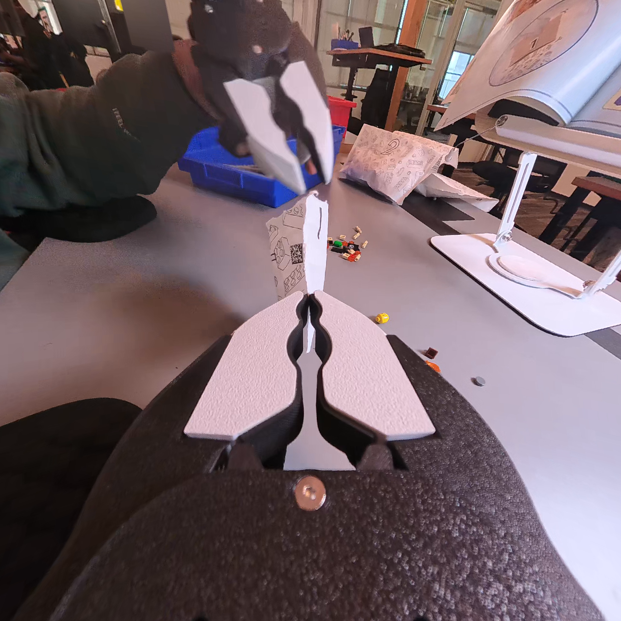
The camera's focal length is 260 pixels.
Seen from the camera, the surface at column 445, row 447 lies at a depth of 6.1 cm.
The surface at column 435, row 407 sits 7.0 cm from the camera.
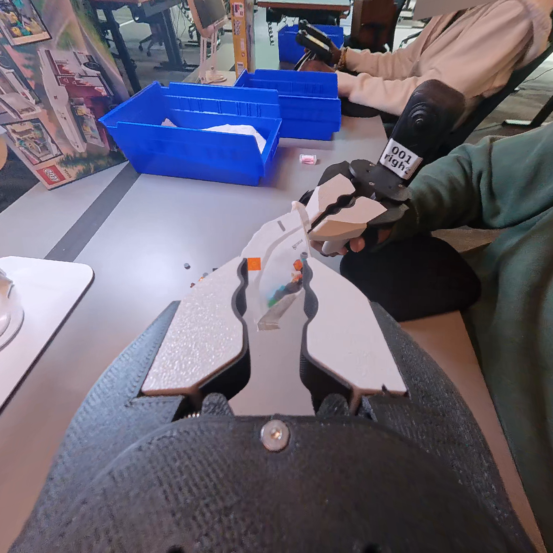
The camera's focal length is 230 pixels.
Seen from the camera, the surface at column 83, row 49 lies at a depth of 38.3 cm.
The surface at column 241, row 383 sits 7.6 cm from the camera.
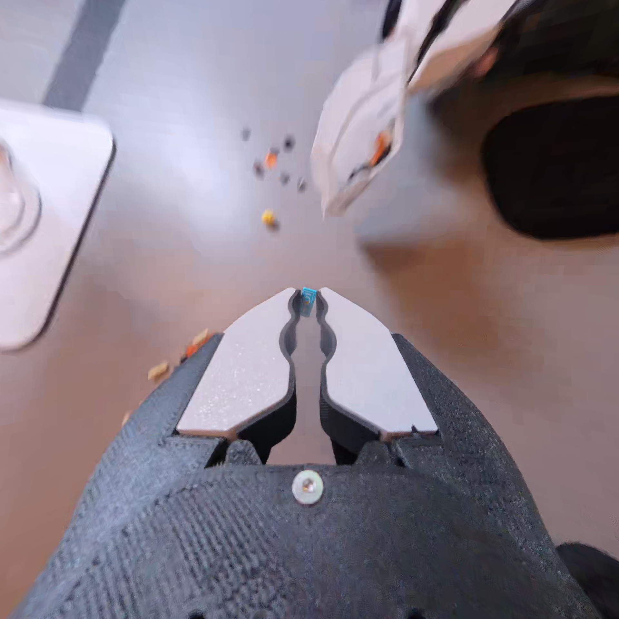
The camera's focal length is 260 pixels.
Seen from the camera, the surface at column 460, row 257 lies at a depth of 23.3 cm.
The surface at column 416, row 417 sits 6.7 cm from the camera.
